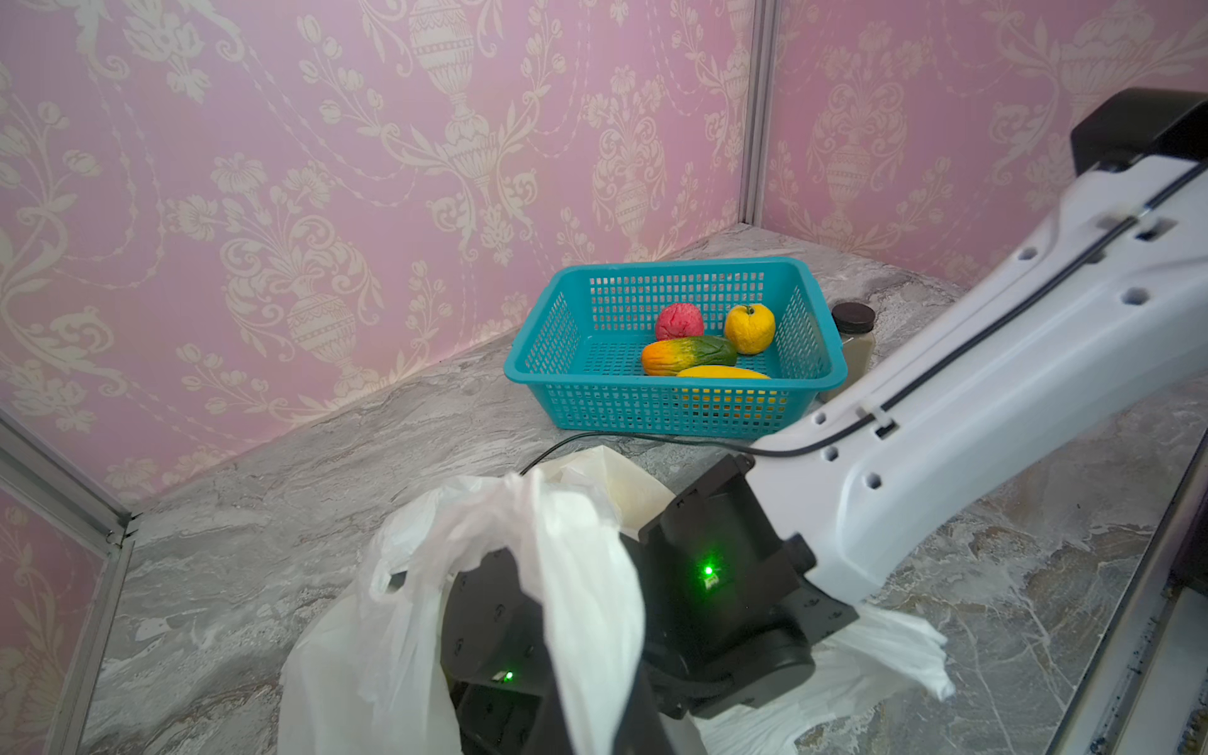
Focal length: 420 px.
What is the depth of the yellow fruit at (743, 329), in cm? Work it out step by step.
True size ≈ 6.5 cm
Edge pixels: (724, 331), (775, 327)
Size in the image = sqrt((775 - 724)^2 + (331 - 327)^2) = 51 px
Distance = focal length * true size / size in the image = 420 * 6.5 / 51 = 53.5 cm
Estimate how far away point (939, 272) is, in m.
0.740
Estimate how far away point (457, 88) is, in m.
0.577
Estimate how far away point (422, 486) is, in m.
0.499
